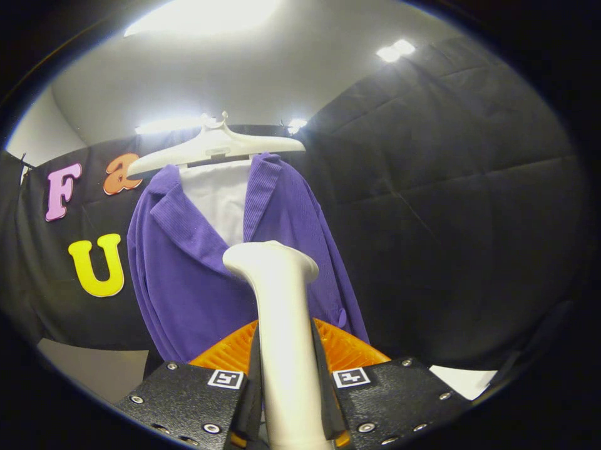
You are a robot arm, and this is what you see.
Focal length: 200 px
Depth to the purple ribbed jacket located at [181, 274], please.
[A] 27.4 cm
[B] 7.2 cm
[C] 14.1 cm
[A]
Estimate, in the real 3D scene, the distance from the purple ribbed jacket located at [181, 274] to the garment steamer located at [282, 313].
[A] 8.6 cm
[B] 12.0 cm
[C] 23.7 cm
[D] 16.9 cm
[C]
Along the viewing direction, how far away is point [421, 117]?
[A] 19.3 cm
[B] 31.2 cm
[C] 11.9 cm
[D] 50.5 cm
[D]
